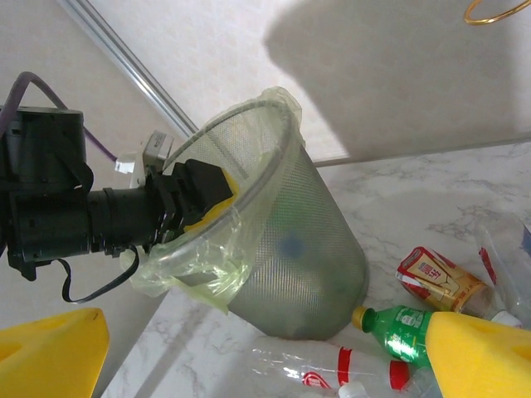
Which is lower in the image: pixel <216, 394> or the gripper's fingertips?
Pixel <216, 394> is lower in the image.
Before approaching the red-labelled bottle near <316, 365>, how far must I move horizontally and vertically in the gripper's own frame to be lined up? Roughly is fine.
The gripper should go 2 inches right and 11 inches down.
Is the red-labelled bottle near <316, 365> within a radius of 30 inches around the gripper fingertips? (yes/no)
Yes.
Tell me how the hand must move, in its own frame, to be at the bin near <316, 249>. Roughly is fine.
Using the gripper's own axes, the move from the fingertips to the bin near <316, 249> is 2 inches right, 5 inches down and 9 inches forward.
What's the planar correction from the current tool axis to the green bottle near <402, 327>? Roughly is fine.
About 6 inches right and 8 inches down.
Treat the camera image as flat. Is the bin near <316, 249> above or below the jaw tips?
The bin near <316, 249> appears above the jaw tips in the camera image.
